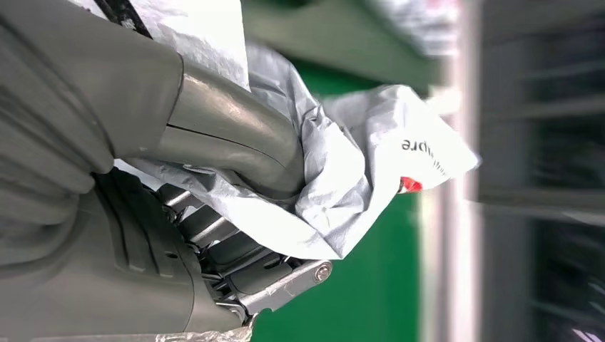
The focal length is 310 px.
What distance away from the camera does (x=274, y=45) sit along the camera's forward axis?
0.307 metres

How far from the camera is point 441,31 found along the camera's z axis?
1.314ft

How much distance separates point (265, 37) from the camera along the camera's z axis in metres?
0.300
